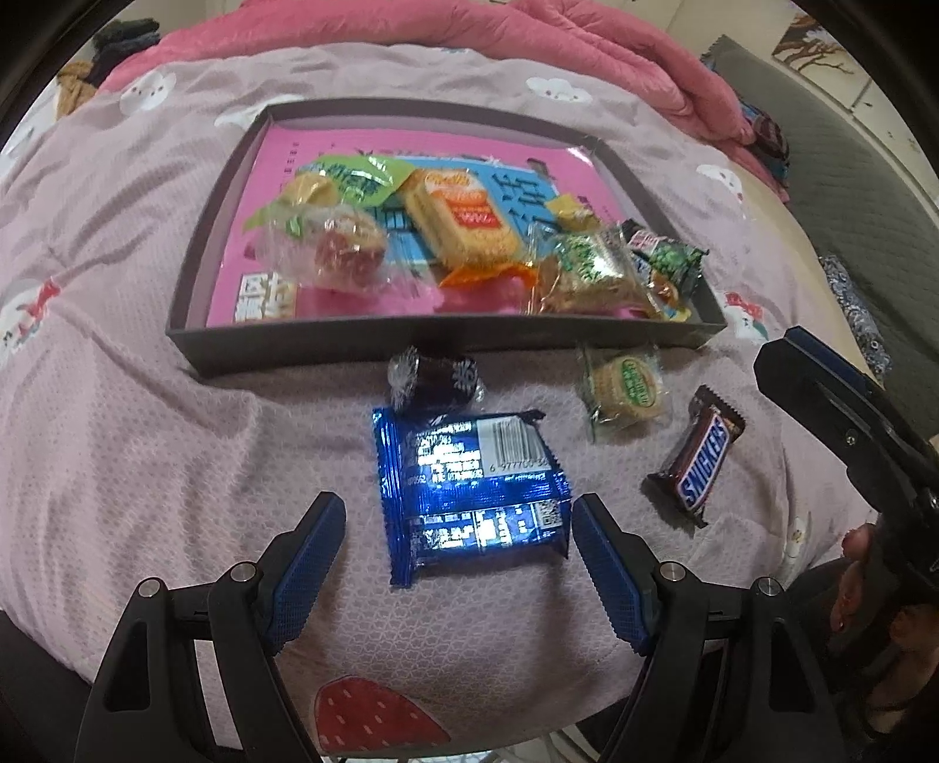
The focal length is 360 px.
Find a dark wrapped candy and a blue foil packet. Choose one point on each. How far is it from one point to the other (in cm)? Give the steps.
Dark wrapped candy: pixel (435, 379), depth ≈ 13.7 cm
Blue foil packet: pixel (470, 488), depth ≈ 12.4 cm
Gap across the image ≈ 4.1 cm
Depth gap = 13.7 - 12.4 = 1.3 cm
Straight-line distance = √(gap across the image² + depth gap²) = √(4.1² + 1.3²) = 4.3 cm
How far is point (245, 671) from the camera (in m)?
0.042
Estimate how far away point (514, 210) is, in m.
0.216
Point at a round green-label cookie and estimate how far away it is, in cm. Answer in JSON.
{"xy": [630, 387], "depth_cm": 16.1}
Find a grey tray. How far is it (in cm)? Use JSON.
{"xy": [194, 282], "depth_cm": 12.3}
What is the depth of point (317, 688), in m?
0.100
